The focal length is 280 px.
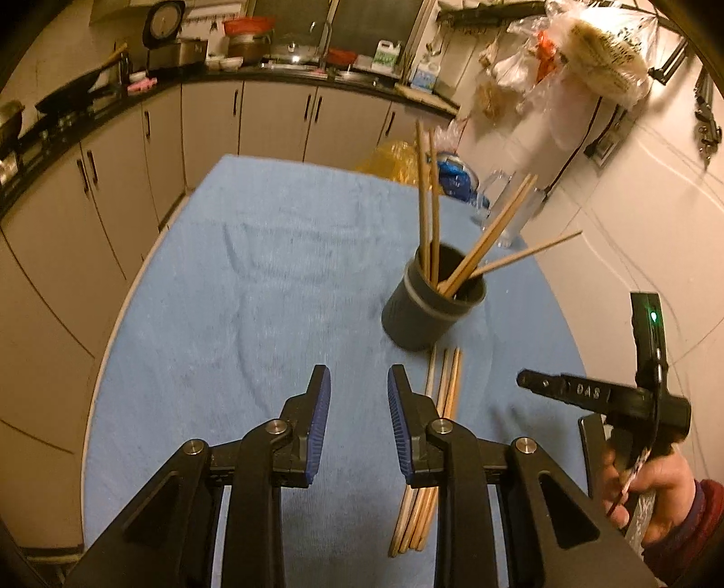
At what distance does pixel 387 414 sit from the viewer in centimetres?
25.5

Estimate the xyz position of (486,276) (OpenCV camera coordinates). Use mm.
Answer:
(214, -44, 438)

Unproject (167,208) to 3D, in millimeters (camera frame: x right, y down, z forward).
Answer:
(-1062, -517, 1200)

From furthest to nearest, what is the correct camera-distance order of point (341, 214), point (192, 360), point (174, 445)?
1. point (341, 214)
2. point (192, 360)
3. point (174, 445)

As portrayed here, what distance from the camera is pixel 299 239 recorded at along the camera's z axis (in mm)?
367

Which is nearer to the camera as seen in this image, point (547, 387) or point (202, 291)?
point (547, 387)

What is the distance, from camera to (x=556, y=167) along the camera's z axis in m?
0.58

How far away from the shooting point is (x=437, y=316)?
256 millimetres

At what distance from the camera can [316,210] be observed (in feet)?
1.37

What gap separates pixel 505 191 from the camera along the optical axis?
46.5 centimetres

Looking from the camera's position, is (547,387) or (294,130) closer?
(547,387)

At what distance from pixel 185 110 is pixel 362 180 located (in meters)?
1.25

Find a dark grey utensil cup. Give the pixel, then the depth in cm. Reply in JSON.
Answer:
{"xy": [430, 312], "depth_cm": 25.6}

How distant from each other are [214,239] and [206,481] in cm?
33.8

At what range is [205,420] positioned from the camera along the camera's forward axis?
0.20 m

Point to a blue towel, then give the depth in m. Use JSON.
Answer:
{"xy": [272, 294], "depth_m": 0.302}

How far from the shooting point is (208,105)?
0.97 metres

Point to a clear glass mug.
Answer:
(502, 204)

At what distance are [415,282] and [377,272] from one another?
12.1cm

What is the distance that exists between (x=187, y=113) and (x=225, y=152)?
1.102ft

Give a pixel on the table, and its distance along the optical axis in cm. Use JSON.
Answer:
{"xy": [316, 241], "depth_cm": 37.4}
